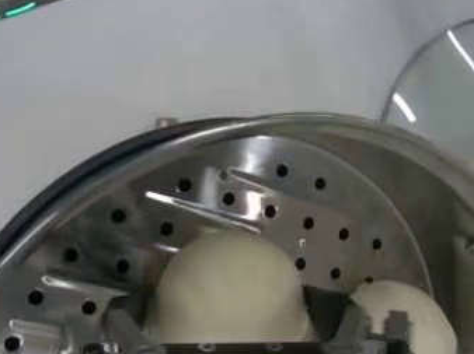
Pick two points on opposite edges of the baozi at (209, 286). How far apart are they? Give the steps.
True span ≈ 7.4 cm
Edge pixels: (157, 288), (301, 285)
Apparent span = √((301 - 157)² + (288 - 285)²) = 144 px
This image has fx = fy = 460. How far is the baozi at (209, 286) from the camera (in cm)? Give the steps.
Distance from the camera = focal length × true span / apparent span = 460 × 7.4 / 144 = 23.6 cm
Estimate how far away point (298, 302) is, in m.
0.234
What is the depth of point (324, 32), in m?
0.417
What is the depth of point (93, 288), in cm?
23.1
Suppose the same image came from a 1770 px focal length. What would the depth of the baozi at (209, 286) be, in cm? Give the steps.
Distance from the camera = focal length × true span / apparent span = 1770 × 7.4 / 144 = 91.0 cm
